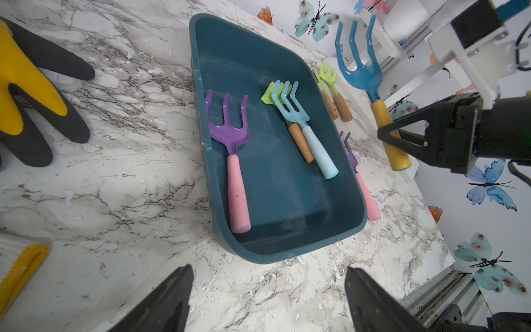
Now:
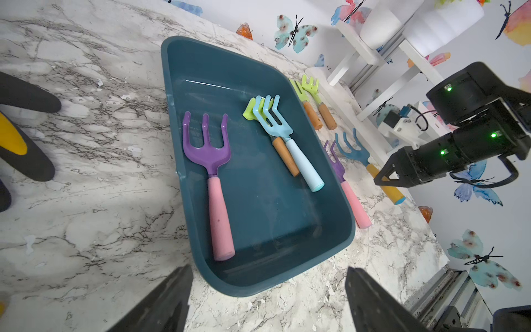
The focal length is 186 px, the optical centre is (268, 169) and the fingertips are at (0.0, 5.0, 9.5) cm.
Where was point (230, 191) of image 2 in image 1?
[247, 170]
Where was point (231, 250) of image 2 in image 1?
[247, 224]
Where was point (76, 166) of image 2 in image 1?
[108, 132]
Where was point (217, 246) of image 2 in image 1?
[235, 219]
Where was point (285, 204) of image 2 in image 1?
[298, 189]
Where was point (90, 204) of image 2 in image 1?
[120, 168]
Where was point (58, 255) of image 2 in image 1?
[93, 211]
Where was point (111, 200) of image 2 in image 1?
[139, 167]
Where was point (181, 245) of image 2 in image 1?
[201, 216]
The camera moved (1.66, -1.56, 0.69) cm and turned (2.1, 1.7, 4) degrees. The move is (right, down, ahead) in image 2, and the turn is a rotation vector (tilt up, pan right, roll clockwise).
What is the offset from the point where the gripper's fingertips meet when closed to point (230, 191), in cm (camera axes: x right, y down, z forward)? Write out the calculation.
In image 1: (247, 170)
Lens distortion: small, but non-square pixels can throw off triangulation
Depth by eye ≈ 28.3 cm
Right of the camera ≈ -5.6 cm
Down from the camera ≈ 3.1 cm
From the fingertips = (right, down, depth) - fingertips = (-5.6, 3.1, 28.3) - (0.0, 5.0, 9.5) = (-5.6, -1.9, 18.8) cm
Would the fingertips close on that exact spot? no
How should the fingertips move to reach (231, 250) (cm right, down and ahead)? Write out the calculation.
In image 1: (247, 224)
Lens distortion: small, but non-square pixels can throw off triangulation
Depth by eye ≈ 22.1 cm
Right of the camera ≈ -4.4 cm
Down from the camera ≈ 9.0 cm
From the fingertips = (right, down, depth) - fingertips = (-4.4, 9.0, 22.1) - (0.0, 5.0, 9.5) = (-4.4, 4.0, 12.6) cm
Would the fingertips close on that exact spot? no
